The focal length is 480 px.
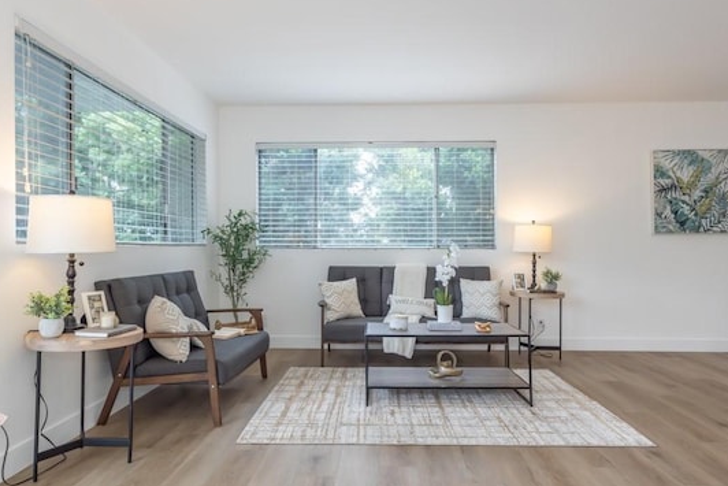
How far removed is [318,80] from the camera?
437 cm

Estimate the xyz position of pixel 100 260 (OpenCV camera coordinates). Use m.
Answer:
(-1.68, 0.11, 3.06)

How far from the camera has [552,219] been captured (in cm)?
515

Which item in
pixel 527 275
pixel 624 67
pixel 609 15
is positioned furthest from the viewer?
pixel 527 275

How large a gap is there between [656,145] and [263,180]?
4.26m

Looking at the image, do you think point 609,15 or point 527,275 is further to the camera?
point 527,275

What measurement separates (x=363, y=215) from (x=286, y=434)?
9.40ft

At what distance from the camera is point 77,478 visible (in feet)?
7.52

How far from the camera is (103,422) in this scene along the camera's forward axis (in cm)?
300

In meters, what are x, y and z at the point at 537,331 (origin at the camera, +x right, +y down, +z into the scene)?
(1.86, 0.95, 5.14)

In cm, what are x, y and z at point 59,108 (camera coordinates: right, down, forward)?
(-177, -78, 277)

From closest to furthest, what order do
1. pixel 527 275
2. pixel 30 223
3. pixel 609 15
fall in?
pixel 30 223 → pixel 609 15 → pixel 527 275

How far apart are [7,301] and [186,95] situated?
2.68m

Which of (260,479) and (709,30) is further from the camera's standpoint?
(709,30)

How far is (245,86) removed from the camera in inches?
181

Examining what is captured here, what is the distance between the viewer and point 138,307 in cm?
310

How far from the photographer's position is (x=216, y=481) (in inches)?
89.1

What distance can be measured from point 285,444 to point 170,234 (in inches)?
91.6

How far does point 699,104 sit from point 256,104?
475 cm

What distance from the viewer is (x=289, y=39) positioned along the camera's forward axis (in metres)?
3.49

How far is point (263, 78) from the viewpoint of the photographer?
4.35m

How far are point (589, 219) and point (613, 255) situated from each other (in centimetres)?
46

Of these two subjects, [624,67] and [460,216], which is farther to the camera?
[460,216]
